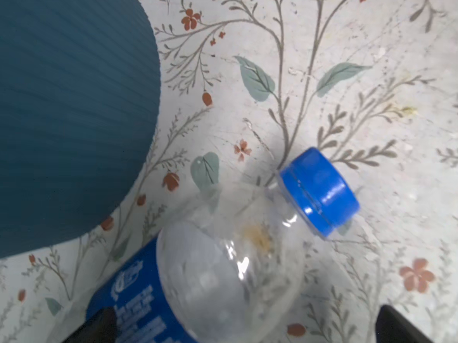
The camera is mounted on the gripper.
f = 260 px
To swap the blue-labelled bottle at (204, 291) and the blue cap at (313, 181), which way should someone at the camera slide the blue cap at (313, 181), right or left?
left
If x increases rightward in the image, is the image x of the blue cap at (313, 181) minus the image x of the blue-labelled bottle at (204, 291) positive or negative?
positive
After mirroring the image left-to-right, which would appear higher, the blue cap at (313, 181) or the blue-labelled bottle at (204, 291)?
the blue cap
